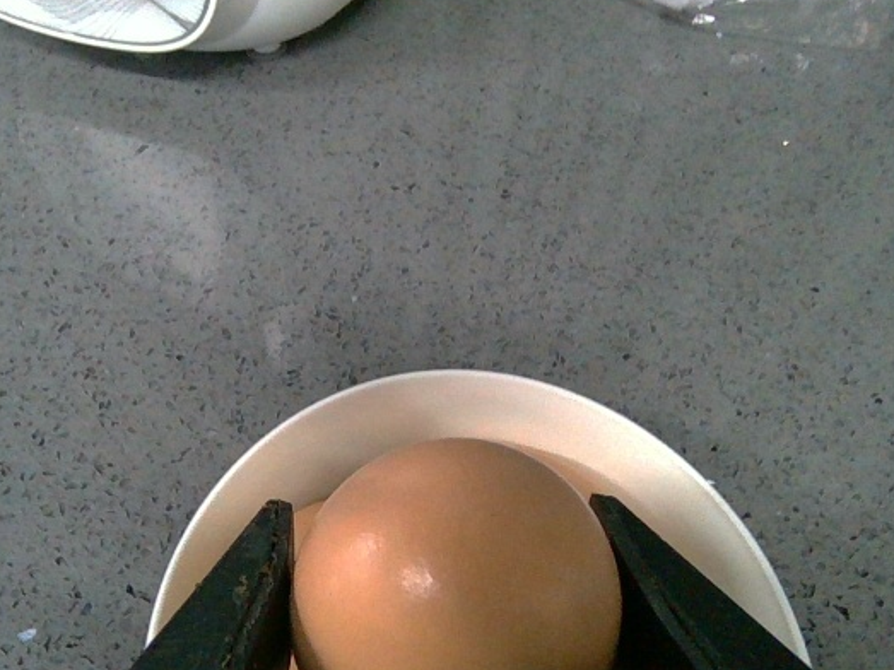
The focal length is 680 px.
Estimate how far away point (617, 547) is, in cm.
8.6
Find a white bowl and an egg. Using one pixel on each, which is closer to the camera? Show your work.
White bowl: at (600, 450), depth: about 14.2 cm
Egg: at (457, 600), depth: about 7.2 cm
Comparison: 7.2 < 14.2
Answer: egg
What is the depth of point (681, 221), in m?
0.242
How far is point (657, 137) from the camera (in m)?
0.269
